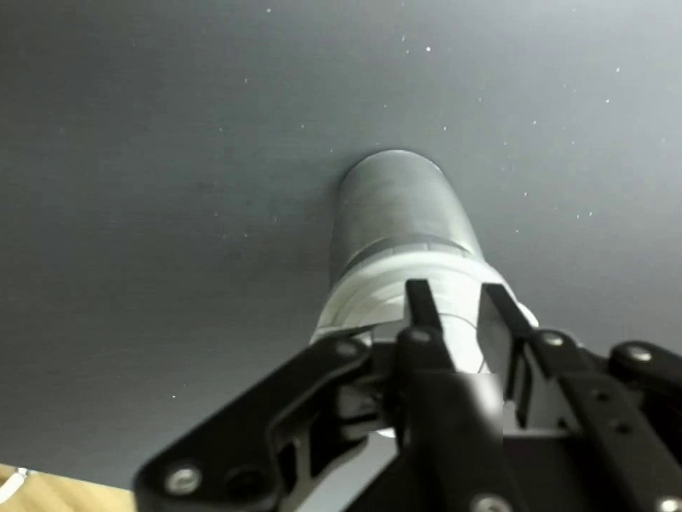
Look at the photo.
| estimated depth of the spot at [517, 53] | 39.0 cm |
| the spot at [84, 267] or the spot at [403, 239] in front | the spot at [403, 239] |
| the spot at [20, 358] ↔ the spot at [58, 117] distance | 23.7 cm |
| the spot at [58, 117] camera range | 42.4 cm |
